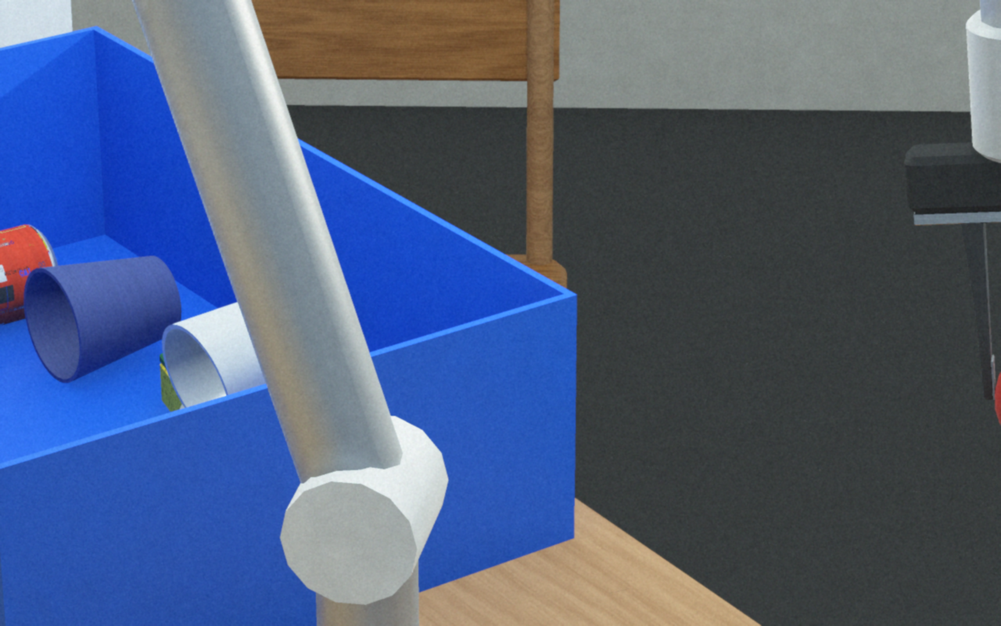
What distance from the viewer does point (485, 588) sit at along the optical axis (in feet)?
6.60

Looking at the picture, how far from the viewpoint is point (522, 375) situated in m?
1.99

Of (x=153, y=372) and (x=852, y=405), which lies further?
(x=852, y=405)

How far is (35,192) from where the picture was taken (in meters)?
2.45

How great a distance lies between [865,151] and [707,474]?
3.679ft

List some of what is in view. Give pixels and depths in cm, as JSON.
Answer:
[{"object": "cup", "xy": [98, 312], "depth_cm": 223.2}]

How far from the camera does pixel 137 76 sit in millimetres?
2394

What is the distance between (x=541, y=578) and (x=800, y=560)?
186.8 cm

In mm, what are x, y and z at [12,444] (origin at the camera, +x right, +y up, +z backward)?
(-328, -88, -2182)

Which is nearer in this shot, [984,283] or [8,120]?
[984,283]

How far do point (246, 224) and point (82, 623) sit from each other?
34.9 centimetres

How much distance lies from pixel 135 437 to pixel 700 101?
3.42 metres

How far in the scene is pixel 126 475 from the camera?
72.48 inches

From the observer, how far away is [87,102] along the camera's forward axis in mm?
2452

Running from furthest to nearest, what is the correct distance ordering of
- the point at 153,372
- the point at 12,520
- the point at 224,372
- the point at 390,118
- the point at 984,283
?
the point at 390,118 > the point at 153,372 > the point at 224,372 > the point at 12,520 > the point at 984,283

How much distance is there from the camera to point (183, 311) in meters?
2.38

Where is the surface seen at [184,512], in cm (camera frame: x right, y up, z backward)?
(-18.2, -11.5, -187.5)

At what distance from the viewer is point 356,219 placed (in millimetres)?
2184
